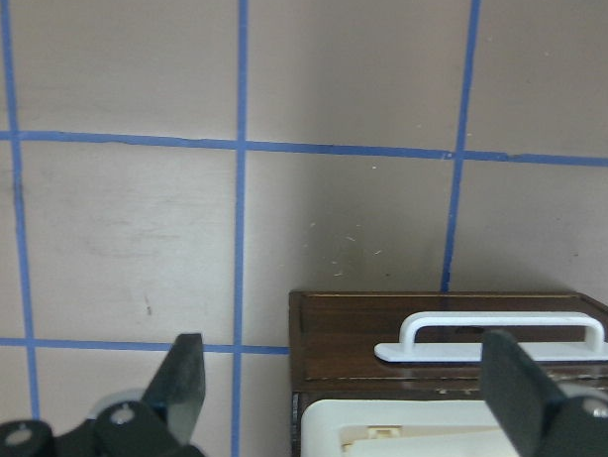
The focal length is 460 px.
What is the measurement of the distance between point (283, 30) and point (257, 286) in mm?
280

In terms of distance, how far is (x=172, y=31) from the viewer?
476 millimetres

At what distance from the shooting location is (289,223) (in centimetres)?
52.1

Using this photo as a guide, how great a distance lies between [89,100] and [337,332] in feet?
1.15

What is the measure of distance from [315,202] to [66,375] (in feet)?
1.17

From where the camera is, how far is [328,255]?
0.53 meters

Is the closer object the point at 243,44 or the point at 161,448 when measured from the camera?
the point at 161,448

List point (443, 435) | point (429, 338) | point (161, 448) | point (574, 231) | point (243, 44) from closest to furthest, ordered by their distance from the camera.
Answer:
point (161, 448), point (443, 435), point (429, 338), point (243, 44), point (574, 231)

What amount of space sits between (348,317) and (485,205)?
0.21 meters

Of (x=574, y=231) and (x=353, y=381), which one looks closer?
(x=353, y=381)

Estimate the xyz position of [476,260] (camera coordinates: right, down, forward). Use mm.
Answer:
(200, 37, 535)

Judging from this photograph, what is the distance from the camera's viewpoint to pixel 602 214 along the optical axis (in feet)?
1.73

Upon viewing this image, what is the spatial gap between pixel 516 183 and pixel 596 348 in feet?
0.62

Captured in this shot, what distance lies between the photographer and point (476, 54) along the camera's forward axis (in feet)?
1.60

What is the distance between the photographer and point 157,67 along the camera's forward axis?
1.585ft

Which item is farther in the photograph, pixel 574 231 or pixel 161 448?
pixel 574 231

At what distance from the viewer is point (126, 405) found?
0.332ft

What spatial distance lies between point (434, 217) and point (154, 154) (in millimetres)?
317

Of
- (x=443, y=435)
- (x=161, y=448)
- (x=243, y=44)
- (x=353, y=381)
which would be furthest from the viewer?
(x=243, y=44)

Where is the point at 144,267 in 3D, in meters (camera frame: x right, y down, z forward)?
(-0.181, 0.044, 0.527)

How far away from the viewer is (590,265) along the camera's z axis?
1.772ft

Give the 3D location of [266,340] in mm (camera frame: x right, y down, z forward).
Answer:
(-44, 132, 548)

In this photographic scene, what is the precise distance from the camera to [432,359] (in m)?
0.38
